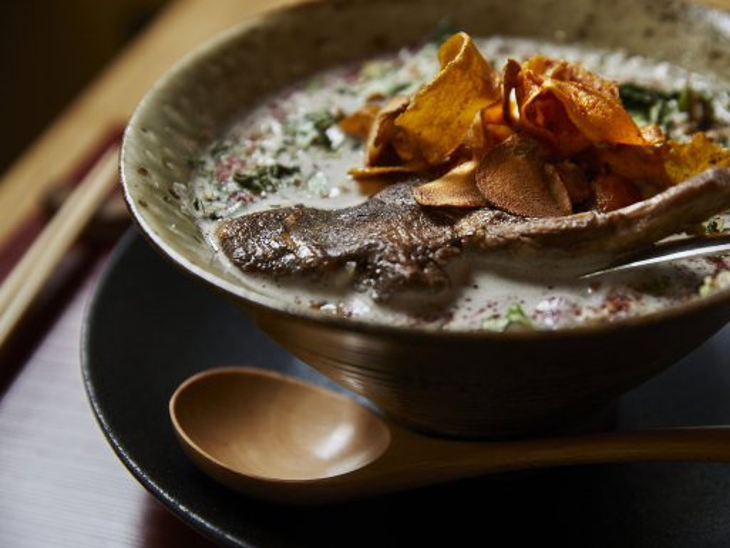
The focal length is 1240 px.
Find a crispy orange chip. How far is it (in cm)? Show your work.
Pixel: (447, 101)
Opposite edges: (404, 157), (478, 51)
Span in the image = sqrt((478 - 404)^2 + (157 - 51)^2) = 129 px
Actual span ≈ 3.8 cm
Depth = focal length * actual span / span in the image = 1240 * 3.8 / 129 = 36.5 cm
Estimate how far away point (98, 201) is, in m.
0.48
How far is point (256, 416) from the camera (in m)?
0.38
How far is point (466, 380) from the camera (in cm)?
31.8
